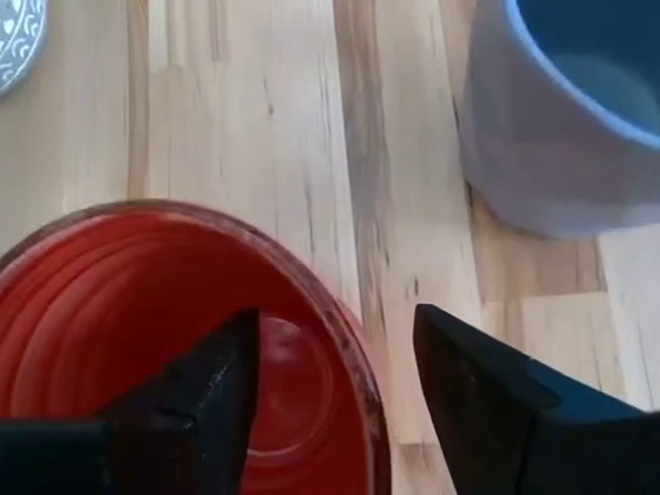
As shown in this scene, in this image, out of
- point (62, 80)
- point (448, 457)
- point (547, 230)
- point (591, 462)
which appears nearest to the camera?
point (591, 462)

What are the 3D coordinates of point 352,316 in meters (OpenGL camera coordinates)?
(0.009, -0.027, -0.174)

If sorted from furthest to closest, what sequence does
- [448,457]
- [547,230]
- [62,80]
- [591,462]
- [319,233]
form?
[62,80] > [319,233] > [547,230] > [448,457] > [591,462]

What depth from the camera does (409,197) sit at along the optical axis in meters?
0.179

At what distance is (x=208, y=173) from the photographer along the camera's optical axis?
0.625 feet

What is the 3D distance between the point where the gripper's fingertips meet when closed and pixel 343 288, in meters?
0.067

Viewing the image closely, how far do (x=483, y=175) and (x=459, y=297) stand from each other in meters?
0.047

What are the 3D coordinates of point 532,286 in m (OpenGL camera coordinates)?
(0.074, -0.014, -0.168)

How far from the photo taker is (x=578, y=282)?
0.547ft

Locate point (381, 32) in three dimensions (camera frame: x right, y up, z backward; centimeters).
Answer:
(2.2, 9.2, -19.1)

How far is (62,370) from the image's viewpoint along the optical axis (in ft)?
0.329

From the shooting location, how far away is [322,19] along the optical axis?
0.641 ft

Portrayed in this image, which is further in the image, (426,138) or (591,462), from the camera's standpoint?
(426,138)

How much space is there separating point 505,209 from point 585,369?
0.063 metres

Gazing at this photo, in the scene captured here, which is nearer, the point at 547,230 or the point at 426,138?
the point at 547,230

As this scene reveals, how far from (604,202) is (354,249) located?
9.0 cm

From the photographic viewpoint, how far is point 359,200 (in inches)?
7.12

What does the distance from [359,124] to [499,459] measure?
0.143 meters

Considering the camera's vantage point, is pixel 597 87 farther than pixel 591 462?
Yes

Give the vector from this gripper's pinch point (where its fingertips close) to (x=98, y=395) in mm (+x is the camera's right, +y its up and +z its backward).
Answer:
(-63, -19, -1)

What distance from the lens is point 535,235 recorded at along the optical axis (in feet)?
0.561

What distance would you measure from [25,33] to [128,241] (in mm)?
168

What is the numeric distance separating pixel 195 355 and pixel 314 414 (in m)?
0.099

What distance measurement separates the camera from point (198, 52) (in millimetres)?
201

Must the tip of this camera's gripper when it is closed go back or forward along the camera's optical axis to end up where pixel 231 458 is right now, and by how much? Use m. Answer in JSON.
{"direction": "back", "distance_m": 0.034}

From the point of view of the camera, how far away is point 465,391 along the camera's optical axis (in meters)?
0.081

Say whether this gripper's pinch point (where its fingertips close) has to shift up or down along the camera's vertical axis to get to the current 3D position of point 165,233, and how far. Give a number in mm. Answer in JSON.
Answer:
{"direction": "up", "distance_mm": 22}
